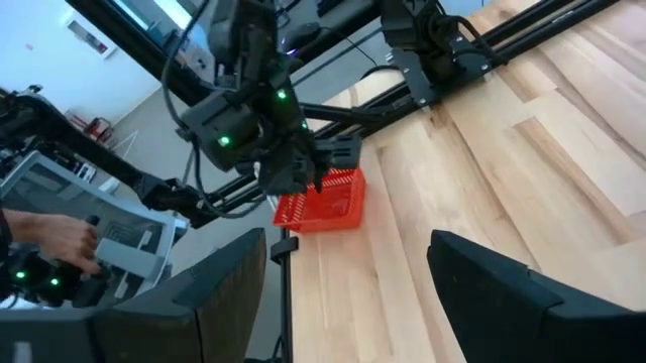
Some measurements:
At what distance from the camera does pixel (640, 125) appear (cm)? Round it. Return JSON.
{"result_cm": 37}
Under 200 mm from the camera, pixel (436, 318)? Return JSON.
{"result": false}
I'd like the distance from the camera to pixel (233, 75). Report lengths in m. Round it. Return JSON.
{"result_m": 0.34}
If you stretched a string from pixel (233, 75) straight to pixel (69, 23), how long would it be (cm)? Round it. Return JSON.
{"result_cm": 548}
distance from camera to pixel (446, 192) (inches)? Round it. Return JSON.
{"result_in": 19}
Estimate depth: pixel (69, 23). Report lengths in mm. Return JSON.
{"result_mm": 4293}
